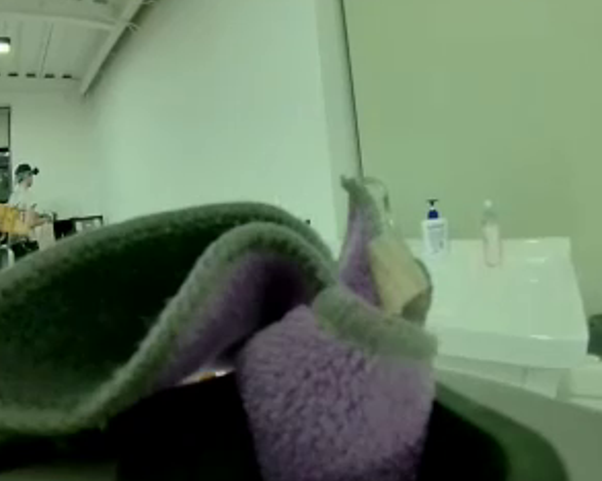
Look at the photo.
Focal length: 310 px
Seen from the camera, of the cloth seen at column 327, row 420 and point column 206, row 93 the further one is point column 206, row 93.
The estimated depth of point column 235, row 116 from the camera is 4.7 feet.
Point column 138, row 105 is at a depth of 7.4 feet.
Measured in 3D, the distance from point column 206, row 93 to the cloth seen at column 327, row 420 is 5.9 feet.
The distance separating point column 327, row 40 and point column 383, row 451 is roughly 4.3 feet.
